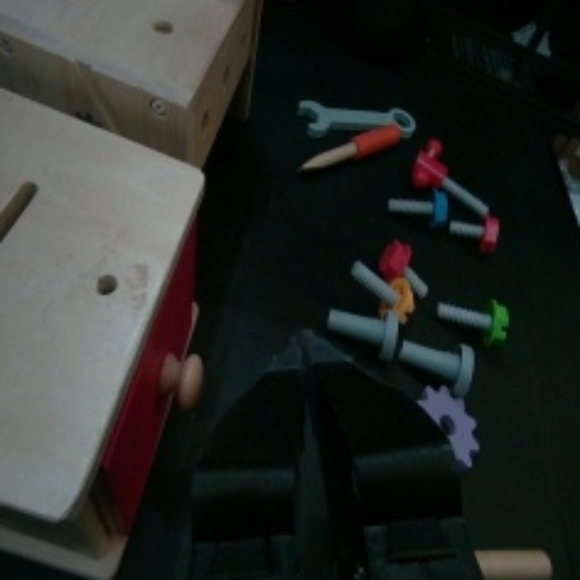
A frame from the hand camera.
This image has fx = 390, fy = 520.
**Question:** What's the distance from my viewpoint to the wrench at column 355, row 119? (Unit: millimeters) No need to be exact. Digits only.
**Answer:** 402

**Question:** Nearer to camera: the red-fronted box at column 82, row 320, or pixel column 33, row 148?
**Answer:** red-fronted box at column 82, row 320

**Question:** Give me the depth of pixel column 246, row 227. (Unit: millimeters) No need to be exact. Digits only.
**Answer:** 309

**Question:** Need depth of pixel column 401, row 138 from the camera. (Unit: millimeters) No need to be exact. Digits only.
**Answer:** 415

